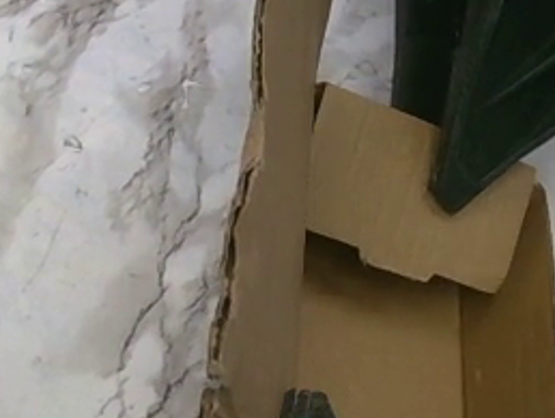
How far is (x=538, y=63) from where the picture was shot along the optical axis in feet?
0.907

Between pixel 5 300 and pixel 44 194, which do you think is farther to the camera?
pixel 44 194

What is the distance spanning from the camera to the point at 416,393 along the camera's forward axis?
0.971 feet

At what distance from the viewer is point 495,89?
27.8 cm

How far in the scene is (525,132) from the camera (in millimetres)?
286

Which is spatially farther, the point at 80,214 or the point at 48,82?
the point at 48,82

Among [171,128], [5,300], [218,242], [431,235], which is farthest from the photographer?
[171,128]

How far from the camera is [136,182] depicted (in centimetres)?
35.0

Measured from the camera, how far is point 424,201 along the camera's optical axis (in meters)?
0.292

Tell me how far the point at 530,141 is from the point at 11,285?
7.69 inches

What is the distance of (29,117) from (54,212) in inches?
1.90

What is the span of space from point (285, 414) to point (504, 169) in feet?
0.603

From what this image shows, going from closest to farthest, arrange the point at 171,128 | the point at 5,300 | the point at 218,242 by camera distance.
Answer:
the point at 5,300 → the point at 218,242 → the point at 171,128

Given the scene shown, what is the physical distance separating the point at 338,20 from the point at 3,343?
0.214m

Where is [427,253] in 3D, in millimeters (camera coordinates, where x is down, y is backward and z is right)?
(15, -291, 52)

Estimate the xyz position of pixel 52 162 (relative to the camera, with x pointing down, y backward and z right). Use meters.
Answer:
(-0.018, -0.352, -0.091)

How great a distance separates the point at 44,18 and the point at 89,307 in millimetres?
146

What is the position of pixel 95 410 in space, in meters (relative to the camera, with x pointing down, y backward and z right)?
(0.071, -0.297, -0.064)

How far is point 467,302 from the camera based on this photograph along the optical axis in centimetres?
31.3

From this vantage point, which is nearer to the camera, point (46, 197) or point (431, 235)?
point (431, 235)

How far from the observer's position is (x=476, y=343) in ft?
0.981

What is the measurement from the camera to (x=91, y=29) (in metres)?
0.392

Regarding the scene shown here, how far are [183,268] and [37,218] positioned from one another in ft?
0.199
